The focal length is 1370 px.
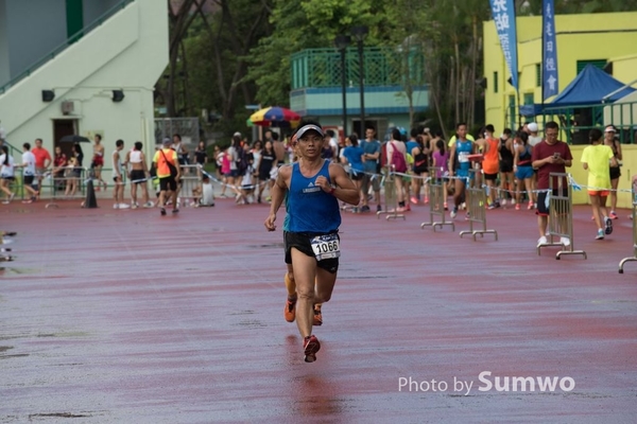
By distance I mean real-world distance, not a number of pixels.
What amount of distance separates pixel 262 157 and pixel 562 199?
18721 mm

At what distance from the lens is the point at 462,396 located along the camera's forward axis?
8.55 metres

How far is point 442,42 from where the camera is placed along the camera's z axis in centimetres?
5231

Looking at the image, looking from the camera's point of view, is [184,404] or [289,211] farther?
[289,211]

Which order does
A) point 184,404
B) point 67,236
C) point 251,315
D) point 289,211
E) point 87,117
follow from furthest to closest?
point 87,117 > point 67,236 > point 251,315 > point 289,211 > point 184,404

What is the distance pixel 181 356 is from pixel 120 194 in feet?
87.9

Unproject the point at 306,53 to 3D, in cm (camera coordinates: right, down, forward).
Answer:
(-48, -622, 5381)

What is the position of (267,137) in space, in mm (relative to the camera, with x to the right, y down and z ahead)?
(-1382, -2009, 36844)

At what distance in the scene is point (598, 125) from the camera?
32625 millimetres

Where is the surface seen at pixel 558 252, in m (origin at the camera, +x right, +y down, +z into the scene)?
(3.13, 0.53, 17.88)

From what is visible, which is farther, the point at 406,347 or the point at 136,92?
the point at 136,92

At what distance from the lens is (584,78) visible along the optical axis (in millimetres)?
32156

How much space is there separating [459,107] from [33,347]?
42833mm

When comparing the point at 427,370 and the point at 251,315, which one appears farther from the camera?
the point at 251,315

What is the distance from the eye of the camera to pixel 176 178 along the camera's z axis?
31.5m

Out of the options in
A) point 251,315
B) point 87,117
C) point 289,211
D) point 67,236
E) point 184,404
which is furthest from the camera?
point 87,117

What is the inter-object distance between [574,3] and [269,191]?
65.4 feet

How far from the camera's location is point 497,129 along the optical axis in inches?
1829

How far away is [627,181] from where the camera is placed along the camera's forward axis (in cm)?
2967

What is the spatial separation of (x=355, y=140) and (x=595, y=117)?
629cm

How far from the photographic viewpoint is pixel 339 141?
4250 cm

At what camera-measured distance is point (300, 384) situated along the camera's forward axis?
9211 mm

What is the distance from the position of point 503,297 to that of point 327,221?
12.8 feet
